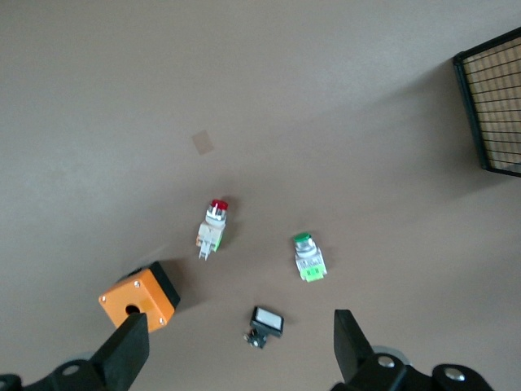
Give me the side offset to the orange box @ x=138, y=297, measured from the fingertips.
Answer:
left: 16.1 centimetres
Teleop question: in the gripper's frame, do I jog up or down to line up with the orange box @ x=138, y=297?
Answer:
down
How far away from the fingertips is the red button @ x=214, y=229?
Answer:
27.8 centimetres
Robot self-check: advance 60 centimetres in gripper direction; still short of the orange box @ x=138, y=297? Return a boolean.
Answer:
false
